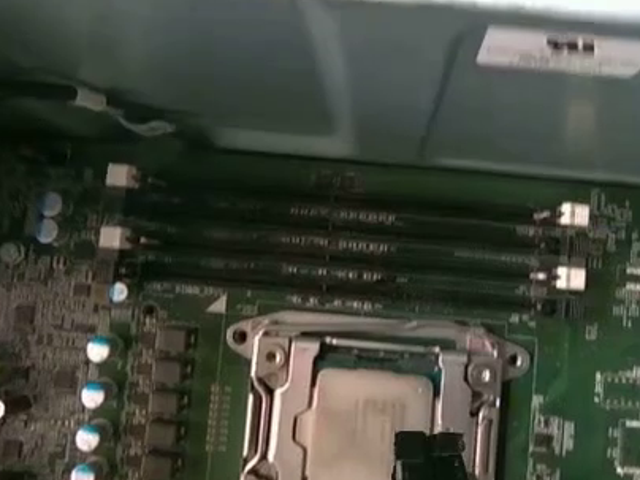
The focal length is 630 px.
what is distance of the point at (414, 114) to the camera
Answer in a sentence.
The point at (414, 114) has a depth from the camera of 0.157 metres.

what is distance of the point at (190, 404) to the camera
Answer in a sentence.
The point at (190, 404) has a depth from the camera of 0.219 metres.

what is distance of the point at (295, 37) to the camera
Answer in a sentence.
The point at (295, 37) has a depth from the camera of 0.120 metres.

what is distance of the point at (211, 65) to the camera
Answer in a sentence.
The point at (211, 65) has a depth from the camera of 0.145 metres.

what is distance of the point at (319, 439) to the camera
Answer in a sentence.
The point at (319, 439) has a depth from the camera of 0.207 metres.

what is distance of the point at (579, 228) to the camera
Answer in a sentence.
The point at (579, 228) has a depth from the camera of 0.196 metres.

